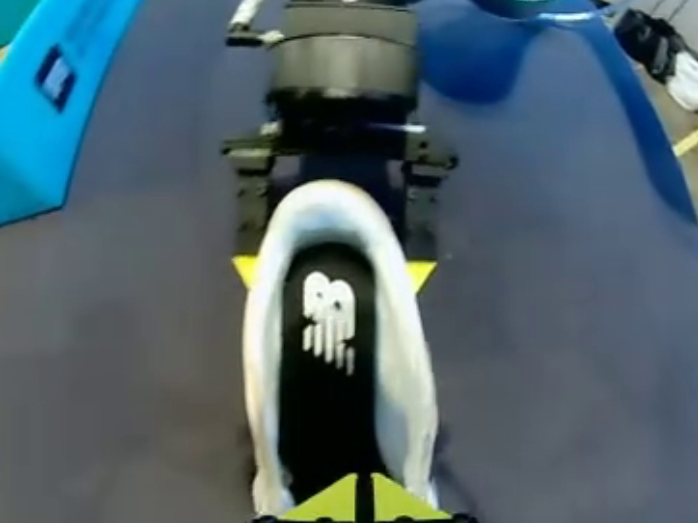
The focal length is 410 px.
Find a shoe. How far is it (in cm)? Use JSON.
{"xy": [338, 373], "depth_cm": 23.8}
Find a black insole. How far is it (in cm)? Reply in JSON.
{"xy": [328, 444], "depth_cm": 23.2}
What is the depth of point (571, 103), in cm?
34.4
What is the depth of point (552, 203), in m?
0.315
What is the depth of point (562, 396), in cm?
28.1
